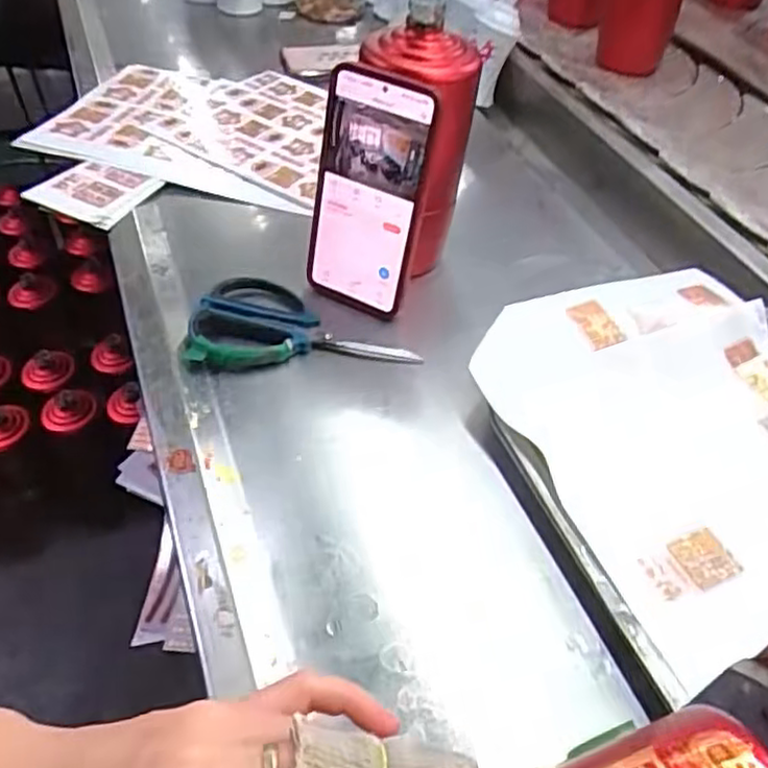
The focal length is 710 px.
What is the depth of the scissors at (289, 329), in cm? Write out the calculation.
Edges: (183, 361), (414, 352)
True size parallel to the image plane ~ 17.1 cm
Apparent size = sqrt((414 - 183)**2 + (361 - 352)**2) = 231 px
Depth = focal length * true size / apparent size = 710 * 17.1 / 231 = 52.6 cm
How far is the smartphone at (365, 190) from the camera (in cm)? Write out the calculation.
Edges: (390, 73), (351, 306)
True size parallel to the image plane ~ 16.7 cm
Apparent size = sqrt((390 - 351)**2 + (306 - 73)**2) = 236 px
Depth = focal length * true size / apparent size = 710 * 16.7 / 236 = 50.2 cm
